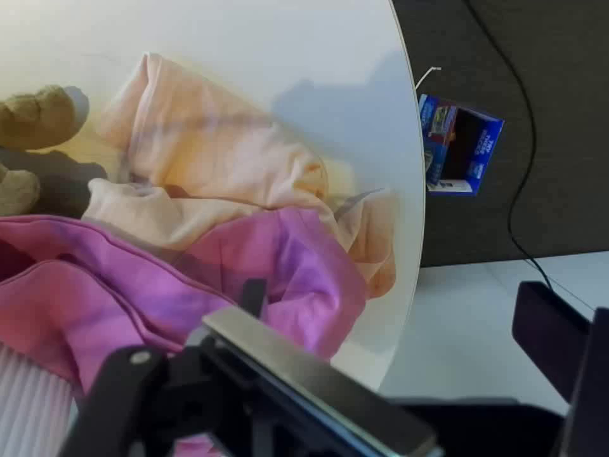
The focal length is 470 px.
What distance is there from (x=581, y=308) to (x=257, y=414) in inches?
71.22

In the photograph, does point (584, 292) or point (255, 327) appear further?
point (584, 292)

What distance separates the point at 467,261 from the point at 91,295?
1742mm

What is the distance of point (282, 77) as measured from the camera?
32.4 cm

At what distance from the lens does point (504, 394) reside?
1292mm

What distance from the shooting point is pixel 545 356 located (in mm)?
141

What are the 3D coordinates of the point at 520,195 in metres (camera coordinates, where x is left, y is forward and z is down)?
(-0.808, 1.739, -0.122)

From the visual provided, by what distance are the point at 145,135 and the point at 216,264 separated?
0.104 m

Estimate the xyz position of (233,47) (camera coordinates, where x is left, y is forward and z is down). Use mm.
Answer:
(47, 308, -120)

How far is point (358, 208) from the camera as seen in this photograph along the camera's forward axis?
1.152ft

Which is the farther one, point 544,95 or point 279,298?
point 544,95

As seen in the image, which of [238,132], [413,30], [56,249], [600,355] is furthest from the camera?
[413,30]

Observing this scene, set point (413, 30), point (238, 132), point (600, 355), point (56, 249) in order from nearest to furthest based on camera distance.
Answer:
point (600, 355) → point (56, 249) → point (238, 132) → point (413, 30)

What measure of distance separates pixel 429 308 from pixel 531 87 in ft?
2.671

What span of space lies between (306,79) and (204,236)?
0.442 feet

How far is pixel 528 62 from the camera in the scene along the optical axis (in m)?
1.513

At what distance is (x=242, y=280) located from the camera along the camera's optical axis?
0.955 feet

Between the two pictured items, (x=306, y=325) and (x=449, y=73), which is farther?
(x=449, y=73)

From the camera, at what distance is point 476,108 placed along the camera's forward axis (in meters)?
1.541

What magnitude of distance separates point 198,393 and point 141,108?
0.244 meters

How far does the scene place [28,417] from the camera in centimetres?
25.8

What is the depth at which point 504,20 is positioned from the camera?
56.40 inches

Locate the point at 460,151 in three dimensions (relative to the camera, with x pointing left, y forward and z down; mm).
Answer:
(-494, 1470, -244)
